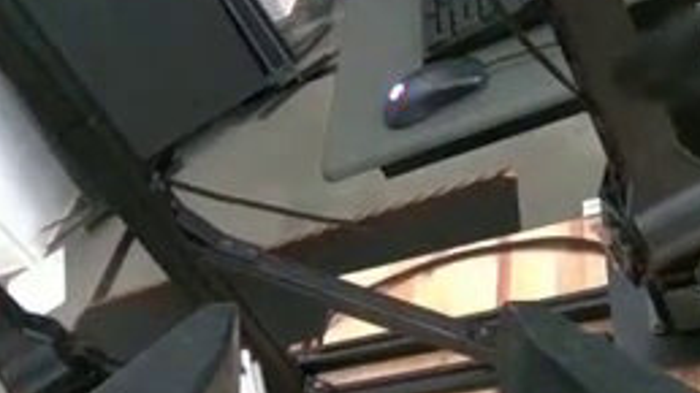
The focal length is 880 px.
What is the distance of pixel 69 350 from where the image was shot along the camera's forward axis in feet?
2.837

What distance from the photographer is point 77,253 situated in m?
3.376

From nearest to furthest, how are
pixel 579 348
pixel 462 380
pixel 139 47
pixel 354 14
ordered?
pixel 579 348, pixel 462 380, pixel 354 14, pixel 139 47

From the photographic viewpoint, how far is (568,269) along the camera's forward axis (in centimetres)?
83.5

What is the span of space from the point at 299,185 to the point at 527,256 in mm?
1943

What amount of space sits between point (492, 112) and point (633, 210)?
0.407 meters

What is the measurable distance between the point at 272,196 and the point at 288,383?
6.585ft

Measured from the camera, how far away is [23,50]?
603mm

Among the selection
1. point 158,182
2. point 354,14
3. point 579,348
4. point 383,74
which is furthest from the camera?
point 354,14

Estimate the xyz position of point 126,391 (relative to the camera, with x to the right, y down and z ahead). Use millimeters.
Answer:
(-20, 17, 78)

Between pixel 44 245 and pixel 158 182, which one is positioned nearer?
pixel 158 182

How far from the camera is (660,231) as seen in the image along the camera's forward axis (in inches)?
23.46

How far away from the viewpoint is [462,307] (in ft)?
2.835

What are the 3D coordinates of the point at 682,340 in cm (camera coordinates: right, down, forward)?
(25.5, 11.1, 69.8)

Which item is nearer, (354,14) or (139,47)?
(354,14)

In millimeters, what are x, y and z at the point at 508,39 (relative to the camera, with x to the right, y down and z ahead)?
(188, -189, 1069)

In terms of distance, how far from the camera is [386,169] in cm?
102.9

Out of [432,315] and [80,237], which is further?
[80,237]

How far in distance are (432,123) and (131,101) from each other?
2362 mm

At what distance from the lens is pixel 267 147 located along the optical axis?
10.100 feet

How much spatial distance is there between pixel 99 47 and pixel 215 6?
1.465 feet

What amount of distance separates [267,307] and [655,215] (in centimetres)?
32.9

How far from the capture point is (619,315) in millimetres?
737
